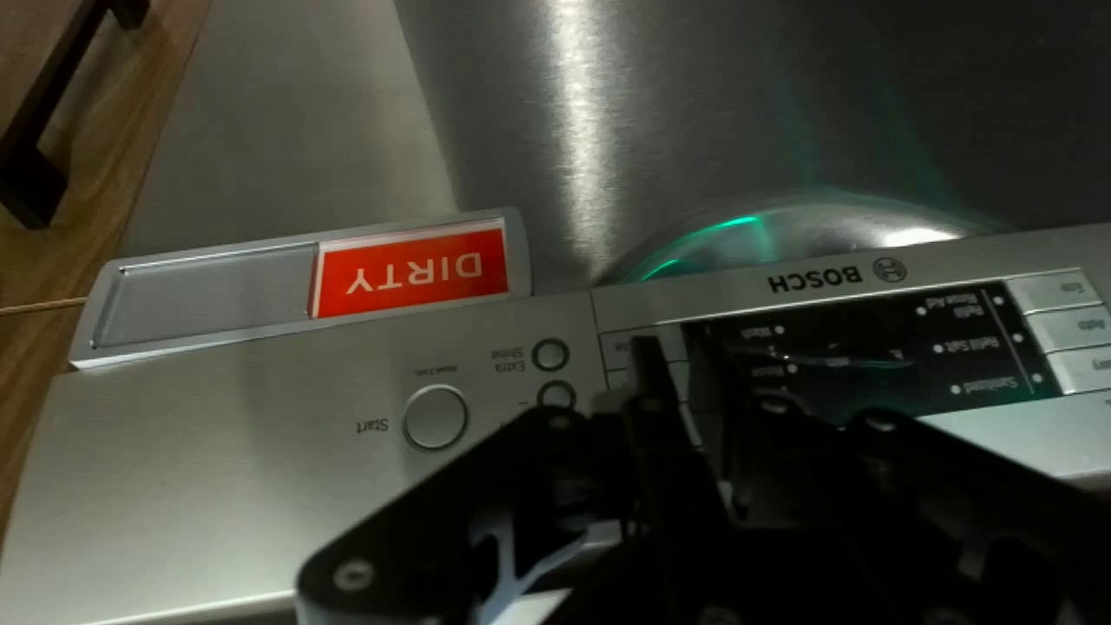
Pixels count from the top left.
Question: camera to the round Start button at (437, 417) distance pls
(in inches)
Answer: ~8.4 inches.

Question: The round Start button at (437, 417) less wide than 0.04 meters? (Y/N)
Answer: Y.

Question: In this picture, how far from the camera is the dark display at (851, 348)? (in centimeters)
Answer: ~22.1 centimeters.

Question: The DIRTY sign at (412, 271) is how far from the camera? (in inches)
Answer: ~10.1 inches.

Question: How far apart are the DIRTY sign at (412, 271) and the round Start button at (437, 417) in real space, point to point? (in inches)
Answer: ~2.8 inches.

